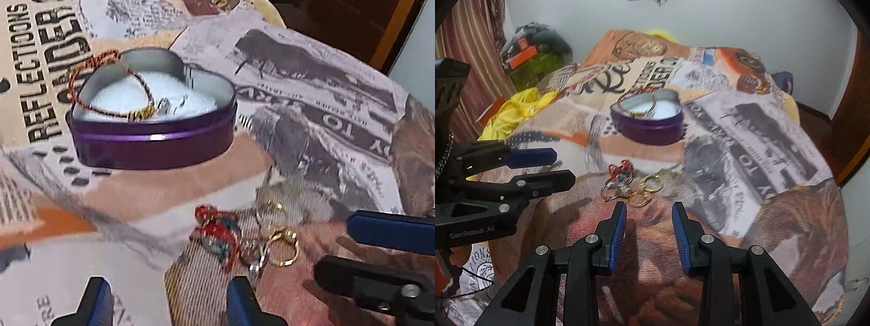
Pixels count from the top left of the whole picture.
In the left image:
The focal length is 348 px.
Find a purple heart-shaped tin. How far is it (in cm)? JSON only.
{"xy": [153, 144], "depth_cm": 18.9}
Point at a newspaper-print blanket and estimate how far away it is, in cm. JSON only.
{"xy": [1, 197], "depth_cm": 15.7}
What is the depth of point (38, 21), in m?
0.301
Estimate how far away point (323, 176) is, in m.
0.210
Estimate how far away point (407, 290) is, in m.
0.104
